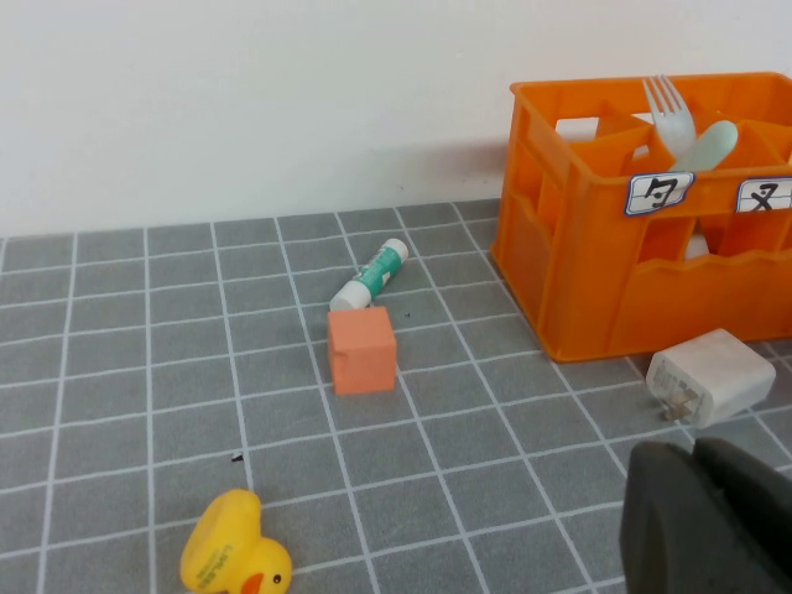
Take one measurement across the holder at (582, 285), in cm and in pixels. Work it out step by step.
Actual size ~ 18.0 cm
Edge pixels: (642, 78), (642, 353)
Size in pixels = 353 - 78 = 275 px
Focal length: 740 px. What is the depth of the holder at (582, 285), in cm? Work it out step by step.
Depth = focal length * actual size / size in pixels = 740 * 18.0 / 275 = 48.4 cm
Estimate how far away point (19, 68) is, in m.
0.496
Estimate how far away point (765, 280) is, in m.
0.470
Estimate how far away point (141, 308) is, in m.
0.509
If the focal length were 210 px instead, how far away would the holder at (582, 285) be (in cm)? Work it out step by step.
Depth = focal length * actual size / size in pixels = 210 * 18.0 / 275 = 13.7 cm
